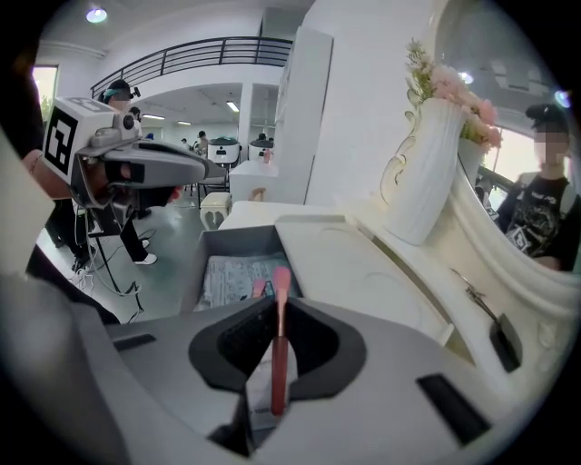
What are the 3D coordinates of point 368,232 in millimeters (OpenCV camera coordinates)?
(156, -1, 233)

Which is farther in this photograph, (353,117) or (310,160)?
(310,160)

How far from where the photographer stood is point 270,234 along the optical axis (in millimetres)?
232

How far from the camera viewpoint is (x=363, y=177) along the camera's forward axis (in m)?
0.41

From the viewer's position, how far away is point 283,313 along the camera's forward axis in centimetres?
10.0

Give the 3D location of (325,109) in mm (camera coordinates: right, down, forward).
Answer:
(265, -802, 696)

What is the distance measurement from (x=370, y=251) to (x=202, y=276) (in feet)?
0.80

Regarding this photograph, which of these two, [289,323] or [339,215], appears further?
[339,215]

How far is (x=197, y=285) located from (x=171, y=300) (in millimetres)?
1076

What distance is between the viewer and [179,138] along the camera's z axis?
3.19 metres

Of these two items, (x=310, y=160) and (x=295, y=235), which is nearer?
(x=295, y=235)

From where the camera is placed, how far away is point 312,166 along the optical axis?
95.1cm

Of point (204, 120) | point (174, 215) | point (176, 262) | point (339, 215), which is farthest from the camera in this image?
point (204, 120)

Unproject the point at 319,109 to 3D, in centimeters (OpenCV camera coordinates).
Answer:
(23.2, -83.2, 72.8)

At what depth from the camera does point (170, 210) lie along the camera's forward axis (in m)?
1.85

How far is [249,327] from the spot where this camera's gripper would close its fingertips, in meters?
0.04

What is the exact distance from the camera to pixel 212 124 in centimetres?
319.1

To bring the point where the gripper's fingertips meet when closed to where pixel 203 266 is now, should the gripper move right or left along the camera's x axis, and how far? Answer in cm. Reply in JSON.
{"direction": "left", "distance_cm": 11.1}

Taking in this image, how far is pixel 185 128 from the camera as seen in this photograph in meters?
3.11

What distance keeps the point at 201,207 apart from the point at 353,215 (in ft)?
4.54

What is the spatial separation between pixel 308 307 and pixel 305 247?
9.7cm

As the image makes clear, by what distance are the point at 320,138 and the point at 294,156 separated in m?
0.22

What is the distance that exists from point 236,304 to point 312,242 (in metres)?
0.13

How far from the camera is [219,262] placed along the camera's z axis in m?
0.20

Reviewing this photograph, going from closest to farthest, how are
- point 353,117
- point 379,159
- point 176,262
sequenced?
point 379,159, point 353,117, point 176,262

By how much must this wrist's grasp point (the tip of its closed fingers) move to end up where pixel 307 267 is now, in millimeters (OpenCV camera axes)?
(32, -14, 42)

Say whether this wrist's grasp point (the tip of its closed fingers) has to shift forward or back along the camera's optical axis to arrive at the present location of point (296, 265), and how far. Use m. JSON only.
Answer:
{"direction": "forward", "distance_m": 0.044}
